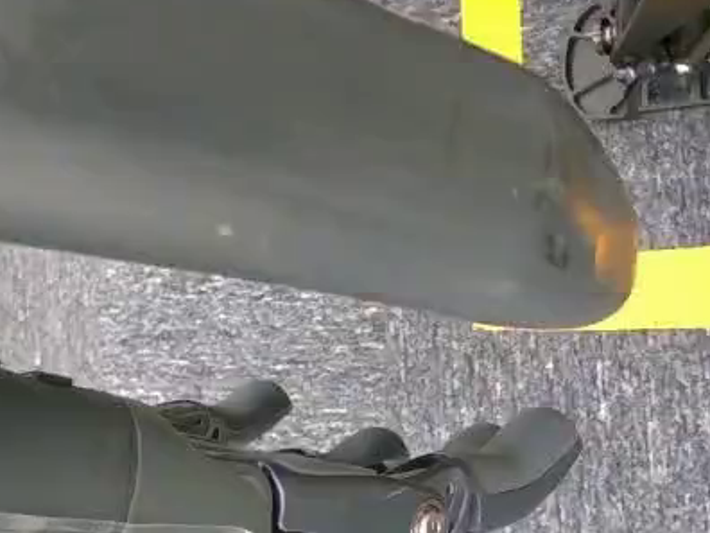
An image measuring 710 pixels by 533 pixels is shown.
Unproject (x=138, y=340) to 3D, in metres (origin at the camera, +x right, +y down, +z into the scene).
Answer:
(-0.295, 0.100, 1.071)

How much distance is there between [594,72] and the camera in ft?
2.18

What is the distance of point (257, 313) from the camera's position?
935 mm

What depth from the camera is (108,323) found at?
112.0 centimetres

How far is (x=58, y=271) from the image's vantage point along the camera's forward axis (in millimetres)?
1206

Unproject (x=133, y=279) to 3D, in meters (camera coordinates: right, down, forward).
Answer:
(-0.308, 0.017, 1.091)

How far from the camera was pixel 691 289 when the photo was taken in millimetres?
616

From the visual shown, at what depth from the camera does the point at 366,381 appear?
0.82 meters

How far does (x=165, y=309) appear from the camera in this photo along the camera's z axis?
3.424 feet

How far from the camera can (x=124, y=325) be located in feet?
3.60

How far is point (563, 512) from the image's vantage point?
0.68m

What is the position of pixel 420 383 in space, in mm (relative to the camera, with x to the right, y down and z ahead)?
(66, 116, 781)
